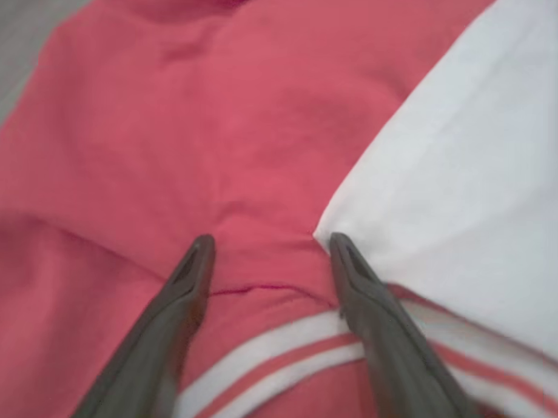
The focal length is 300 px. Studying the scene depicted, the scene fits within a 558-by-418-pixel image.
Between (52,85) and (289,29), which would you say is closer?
(52,85)

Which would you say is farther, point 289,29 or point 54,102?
point 289,29

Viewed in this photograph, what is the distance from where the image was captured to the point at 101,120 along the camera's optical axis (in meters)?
0.13

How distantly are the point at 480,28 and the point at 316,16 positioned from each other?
0.263 feet

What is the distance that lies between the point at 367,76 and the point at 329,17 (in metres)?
0.04

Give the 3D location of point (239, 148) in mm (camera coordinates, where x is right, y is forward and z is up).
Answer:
(-16, 125, 26)

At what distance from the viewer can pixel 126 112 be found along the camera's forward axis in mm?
133

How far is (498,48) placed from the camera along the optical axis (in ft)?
0.46

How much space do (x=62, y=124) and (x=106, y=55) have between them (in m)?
0.04

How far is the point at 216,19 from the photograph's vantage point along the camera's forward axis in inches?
6.19

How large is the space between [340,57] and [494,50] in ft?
0.24

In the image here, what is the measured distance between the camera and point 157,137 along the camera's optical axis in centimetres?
13.0

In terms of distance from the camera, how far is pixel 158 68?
143 millimetres

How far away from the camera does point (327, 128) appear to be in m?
0.12

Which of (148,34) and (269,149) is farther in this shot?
(148,34)

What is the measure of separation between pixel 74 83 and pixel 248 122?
8.1 cm

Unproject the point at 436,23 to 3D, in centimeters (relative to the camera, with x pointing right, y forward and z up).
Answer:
(7.8, 14.9, 9.2)

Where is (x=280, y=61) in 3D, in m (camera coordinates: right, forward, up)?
(0.001, 0.142, 0.070)

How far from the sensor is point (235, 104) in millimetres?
134

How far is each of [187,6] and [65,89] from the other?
0.239 feet

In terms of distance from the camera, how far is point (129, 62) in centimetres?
14.1
